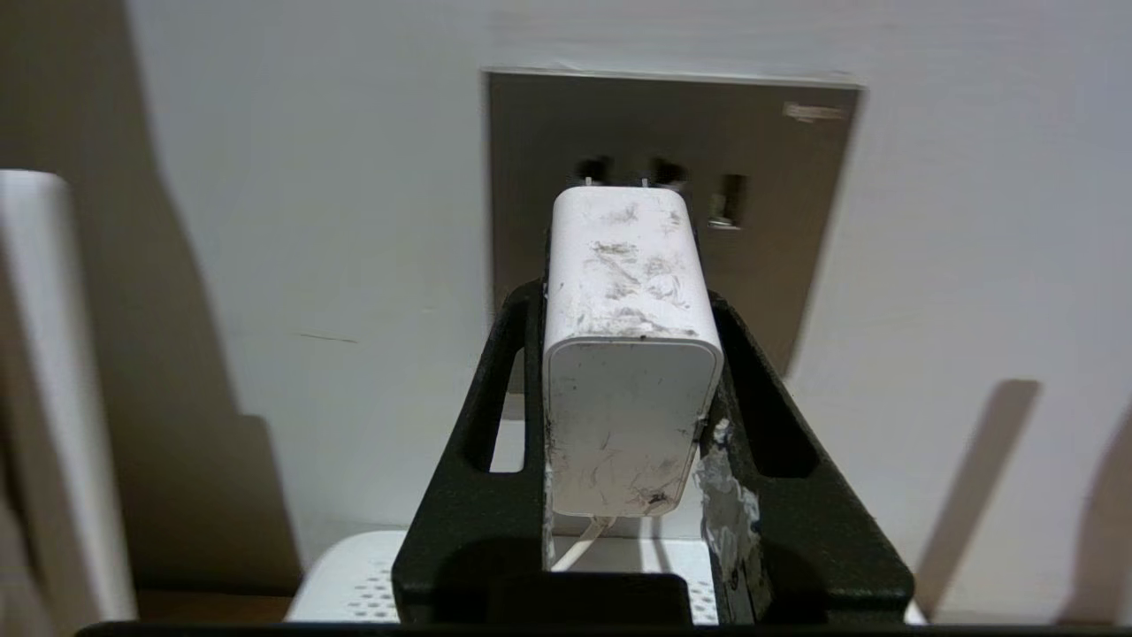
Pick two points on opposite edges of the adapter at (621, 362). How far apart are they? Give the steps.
Physical size ≈ 2.9 cm
Edge pixels: (542, 362), (722, 362)
Size in pixels = 722 - 542 = 180 px
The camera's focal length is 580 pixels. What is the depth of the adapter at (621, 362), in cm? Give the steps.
Depth = focal length * physical size / size in pixels = 580 * 2.9 / 180 = 9.3 cm
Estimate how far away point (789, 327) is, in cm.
16.5
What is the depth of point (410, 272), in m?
0.174
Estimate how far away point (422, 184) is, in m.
0.161
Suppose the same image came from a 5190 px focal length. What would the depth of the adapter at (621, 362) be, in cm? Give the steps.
Depth = focal length * physical size / size in pixels = 5190 * 2.9 / 180 = 83.6 cm
